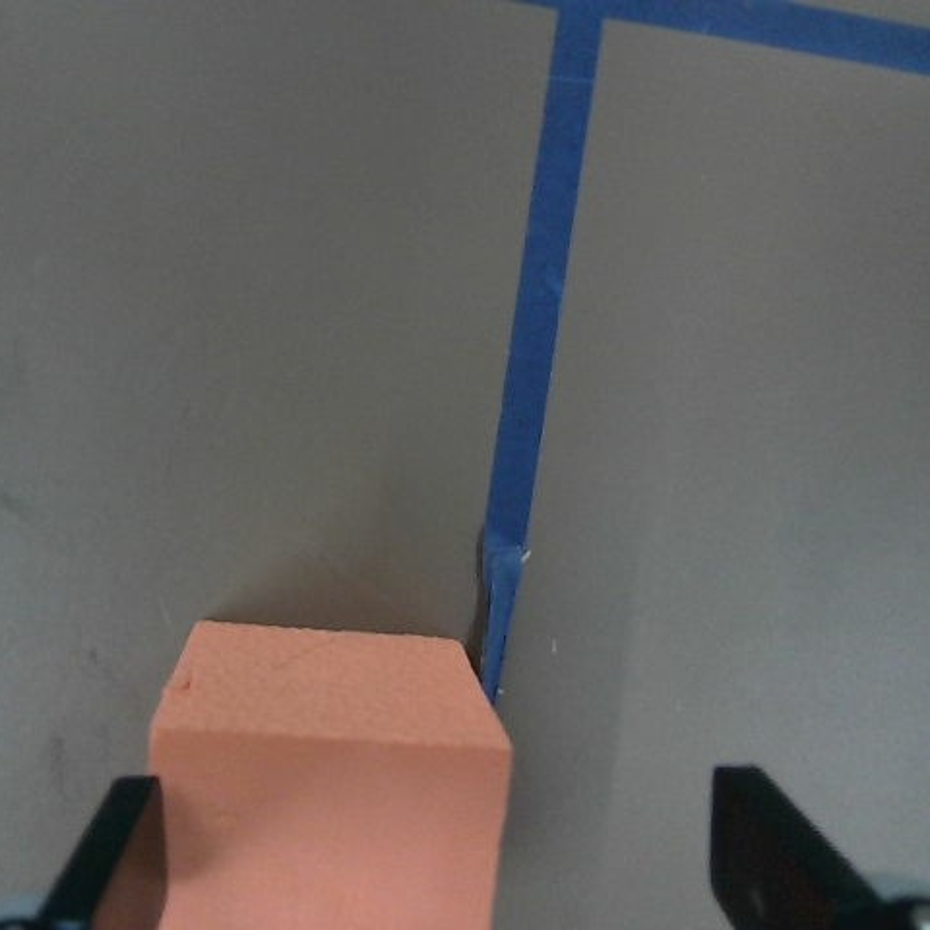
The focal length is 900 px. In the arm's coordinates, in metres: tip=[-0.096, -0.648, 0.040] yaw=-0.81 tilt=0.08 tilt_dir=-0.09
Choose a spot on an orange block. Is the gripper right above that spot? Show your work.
Orange block: at (334, 774)
Going straight down, the gripper lands at: (431, 792)
Offset right in the picture ≈ -0.017 m
Offset up in the picture ≈ 0.012 m
Picture right, in the arm's axes = (cos(yaw), sin(yaw)) = (cos(-0.81), sin(-0.81)) = (0.689, -0.724)
Picture up, in the arm's axes = (-sin(yaw), cos(yaw)) = (0.724, 0.689)
Move = offset right * picture right + offset up * picture up = -0.017 * (0.689, -0.724) + 0.012 * (0.724, 0.689) = (-0.003, 0.021) m
New position = tip + move = (-0.096, -0.648) + (-0.003, 0.021) = (-0.099, -0.627) m
Distance to move = sqrt((-0.003)^2 + 0.021^2) = 0.021 m
Lined up (within 0.02 m)? 0.021 >= 0.02, so no
